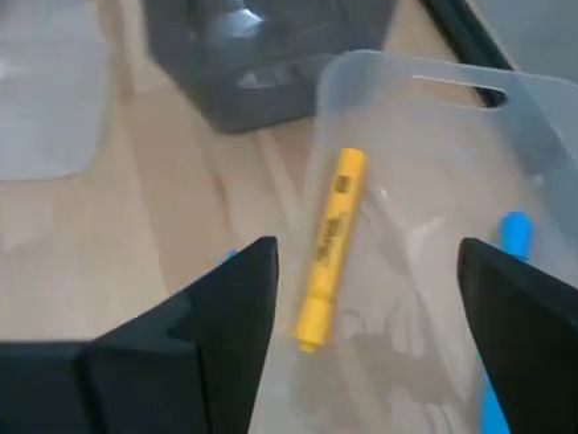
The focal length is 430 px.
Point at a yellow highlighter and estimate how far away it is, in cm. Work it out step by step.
Pixel: (347, 183)
Edges: (307, 350), (355, 150)
Span in the image = sqrt((355 - 307)^2 + (350 - 150)^2) = 206 px
Actual span ≈ 12.1 cm
Distance from the camera = focal length * actual span / span in the image = 430 * 12.1 / 206 = 25.3 cm
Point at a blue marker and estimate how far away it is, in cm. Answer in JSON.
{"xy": [515, 229], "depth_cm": 24.9}
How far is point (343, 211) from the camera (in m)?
0.256
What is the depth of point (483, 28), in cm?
30.9
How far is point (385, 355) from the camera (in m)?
0.244
